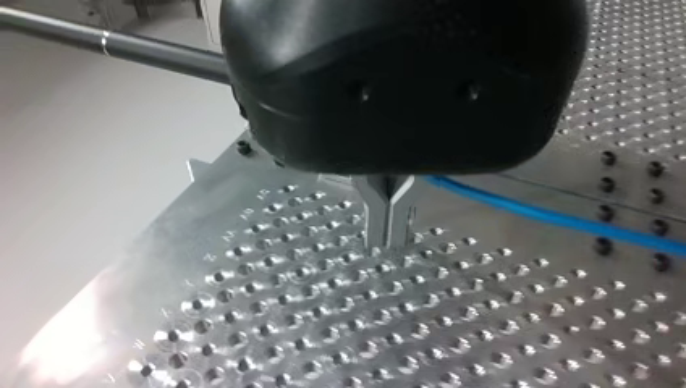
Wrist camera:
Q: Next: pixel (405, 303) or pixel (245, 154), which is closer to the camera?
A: pixel (405, 303)
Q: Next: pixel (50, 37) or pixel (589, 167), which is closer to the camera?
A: pixel (589, 167)
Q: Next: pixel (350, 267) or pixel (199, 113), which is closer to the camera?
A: pixel (350, 267)
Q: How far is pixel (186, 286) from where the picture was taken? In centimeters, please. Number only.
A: 26.4
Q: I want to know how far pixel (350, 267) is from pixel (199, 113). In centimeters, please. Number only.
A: 146.2
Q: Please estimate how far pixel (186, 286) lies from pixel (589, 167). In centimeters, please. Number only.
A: 27.5
